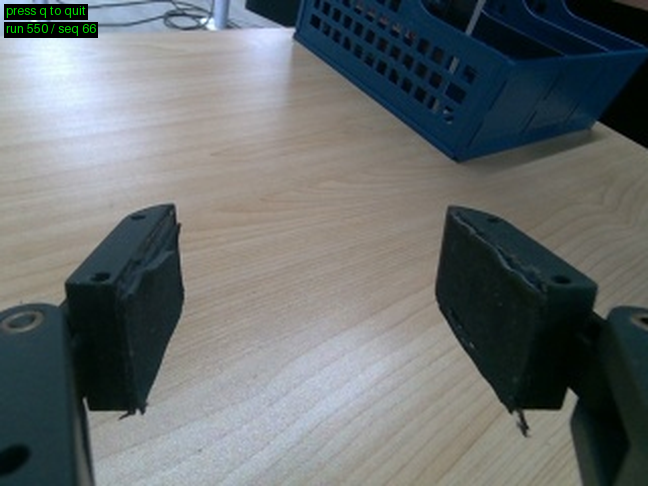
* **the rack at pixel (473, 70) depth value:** 364 mm
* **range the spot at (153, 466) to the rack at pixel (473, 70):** 354 mm
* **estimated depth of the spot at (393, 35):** 406 mm
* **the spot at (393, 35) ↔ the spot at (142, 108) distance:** 234 mm
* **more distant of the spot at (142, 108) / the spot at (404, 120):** the spot at (404, 120)
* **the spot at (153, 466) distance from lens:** 158 mm
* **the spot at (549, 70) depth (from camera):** 372 mm
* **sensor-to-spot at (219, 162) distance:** 302 mm
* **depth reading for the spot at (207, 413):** 178 mm
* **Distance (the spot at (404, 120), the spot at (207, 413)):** 328 mm
